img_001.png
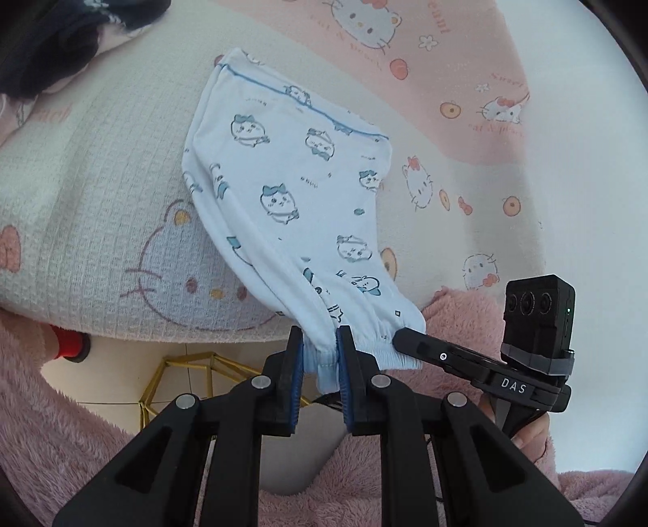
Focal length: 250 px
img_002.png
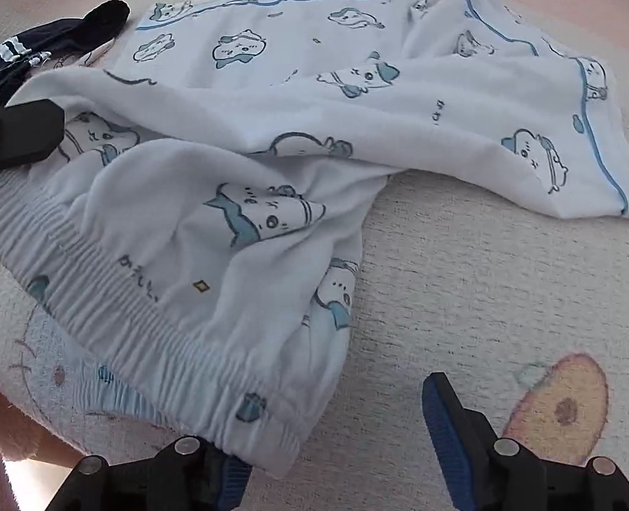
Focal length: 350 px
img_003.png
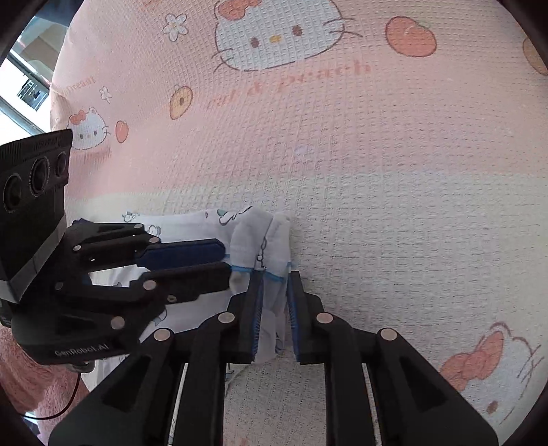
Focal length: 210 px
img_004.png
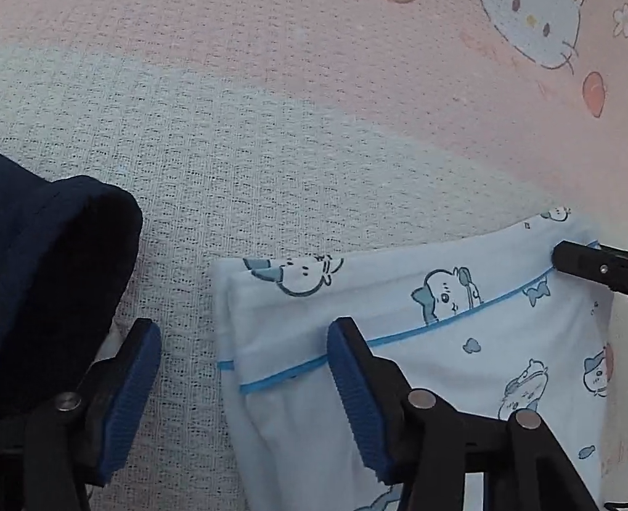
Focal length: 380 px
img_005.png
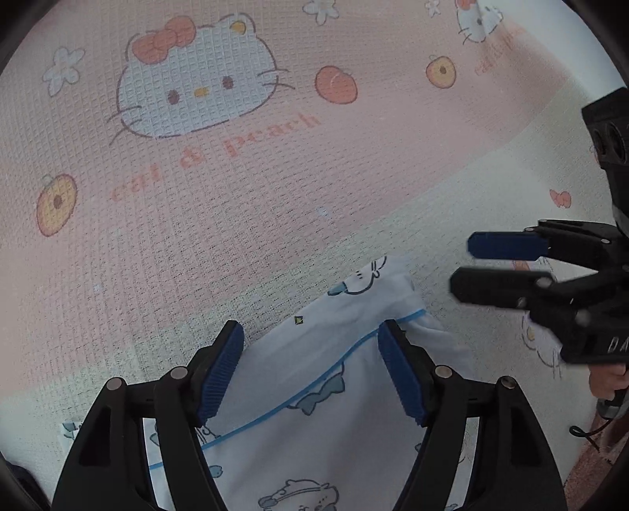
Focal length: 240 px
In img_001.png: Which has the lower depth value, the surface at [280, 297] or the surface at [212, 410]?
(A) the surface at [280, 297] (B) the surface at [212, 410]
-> B
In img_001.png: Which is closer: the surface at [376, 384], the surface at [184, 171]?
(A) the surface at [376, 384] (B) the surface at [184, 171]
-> A
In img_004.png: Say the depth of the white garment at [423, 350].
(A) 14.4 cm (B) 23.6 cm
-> A
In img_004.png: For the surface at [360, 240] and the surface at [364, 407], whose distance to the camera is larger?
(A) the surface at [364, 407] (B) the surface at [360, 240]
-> B
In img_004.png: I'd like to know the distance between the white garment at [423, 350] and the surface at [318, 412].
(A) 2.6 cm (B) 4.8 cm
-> B
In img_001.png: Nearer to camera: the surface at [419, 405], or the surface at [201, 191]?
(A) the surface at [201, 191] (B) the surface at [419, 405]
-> B
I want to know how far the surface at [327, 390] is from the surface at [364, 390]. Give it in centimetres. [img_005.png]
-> 2.2 cm
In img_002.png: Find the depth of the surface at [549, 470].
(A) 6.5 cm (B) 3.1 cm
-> A
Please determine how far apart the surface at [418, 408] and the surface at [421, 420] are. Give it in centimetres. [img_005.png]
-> 0.5 cm
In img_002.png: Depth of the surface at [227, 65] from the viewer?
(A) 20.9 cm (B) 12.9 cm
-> A
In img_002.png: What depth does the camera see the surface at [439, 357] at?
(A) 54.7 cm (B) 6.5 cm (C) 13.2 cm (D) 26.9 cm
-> C
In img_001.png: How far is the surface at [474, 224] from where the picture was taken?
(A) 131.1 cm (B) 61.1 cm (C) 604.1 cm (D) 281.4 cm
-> B
